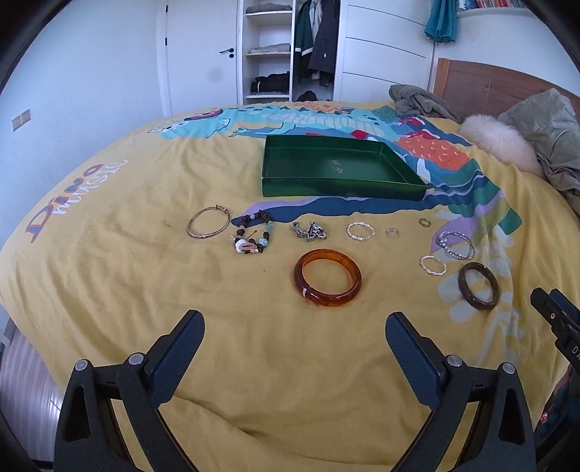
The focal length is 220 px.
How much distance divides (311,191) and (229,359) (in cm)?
27.2

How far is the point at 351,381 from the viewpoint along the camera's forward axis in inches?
6.71

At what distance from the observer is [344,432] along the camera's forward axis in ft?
0.453

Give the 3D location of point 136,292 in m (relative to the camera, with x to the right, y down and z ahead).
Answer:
(-0.194, 0.054, 0.219)

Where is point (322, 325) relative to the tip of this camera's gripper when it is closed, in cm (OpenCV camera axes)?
(2.7, 4.2, 8.0)

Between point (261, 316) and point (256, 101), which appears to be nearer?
point (261, 316)

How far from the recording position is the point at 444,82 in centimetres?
89.5

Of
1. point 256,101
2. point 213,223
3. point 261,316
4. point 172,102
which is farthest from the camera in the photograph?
point 172,102

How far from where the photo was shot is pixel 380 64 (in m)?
1.131

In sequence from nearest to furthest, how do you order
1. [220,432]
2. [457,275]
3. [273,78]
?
[220,432], [457,275], [273,78]

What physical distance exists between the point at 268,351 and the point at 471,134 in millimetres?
755

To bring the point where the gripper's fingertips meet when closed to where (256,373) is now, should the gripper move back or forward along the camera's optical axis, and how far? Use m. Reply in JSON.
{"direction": "forward", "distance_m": 0.046}

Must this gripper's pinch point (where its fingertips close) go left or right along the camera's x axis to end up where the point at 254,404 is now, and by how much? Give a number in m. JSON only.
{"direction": "left", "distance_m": 0.035}

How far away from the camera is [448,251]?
0.905 feet

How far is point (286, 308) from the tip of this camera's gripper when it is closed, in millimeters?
96

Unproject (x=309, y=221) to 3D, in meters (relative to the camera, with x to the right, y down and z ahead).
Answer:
(0.020, -0.037, 0.315)

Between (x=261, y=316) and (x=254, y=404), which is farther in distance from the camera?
(x=261, y=316)

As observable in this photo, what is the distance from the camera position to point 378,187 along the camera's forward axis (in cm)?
35.1

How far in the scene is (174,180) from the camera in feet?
1.285

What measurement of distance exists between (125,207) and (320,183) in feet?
1.187

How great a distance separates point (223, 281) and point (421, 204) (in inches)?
14.18

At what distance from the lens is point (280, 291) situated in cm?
23.7

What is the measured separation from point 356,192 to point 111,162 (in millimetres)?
753

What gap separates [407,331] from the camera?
8.5 centimetres

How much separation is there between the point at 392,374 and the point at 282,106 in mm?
1132

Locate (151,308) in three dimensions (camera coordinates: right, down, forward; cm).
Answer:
(-16.3, 6.9, 20.9)

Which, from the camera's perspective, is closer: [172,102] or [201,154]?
[201,154]
